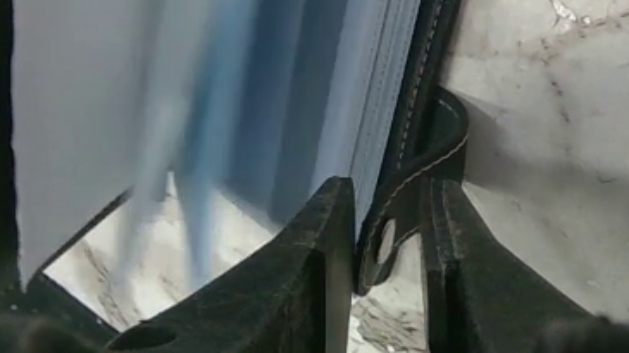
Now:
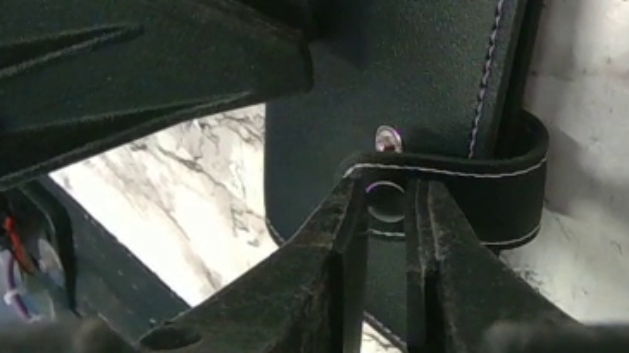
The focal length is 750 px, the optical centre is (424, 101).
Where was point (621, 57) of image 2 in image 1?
[530, 41]
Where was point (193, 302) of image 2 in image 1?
[67, 284]
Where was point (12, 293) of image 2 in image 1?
out of view
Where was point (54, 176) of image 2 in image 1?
out of view
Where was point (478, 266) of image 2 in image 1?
on the gripper
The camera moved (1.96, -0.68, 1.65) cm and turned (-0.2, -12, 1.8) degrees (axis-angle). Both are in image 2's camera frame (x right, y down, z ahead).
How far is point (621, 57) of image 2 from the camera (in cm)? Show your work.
Same point in image 1: (530, 41)
Lens distortion: small
Corrected for the turn = (530, 41) rotated by (0.2, 12, -1.8) degrees = (696, 29)
Shift in x = 696 - 621 = 75 px
Pixels from centre = 696 - 424 = 272 px
Depth = (focal length · move right - pixels from centre · move ahead) / shift = (750 · 1.96 - 272 · 1.65) / 75 = (1470 - 448.8) / 75 = 1021.2 / 75 = 13.6 cm
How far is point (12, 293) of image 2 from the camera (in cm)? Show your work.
Same point in image 1: out of view, so can't triangulate
Estimated depth ≈ 52.5 cm
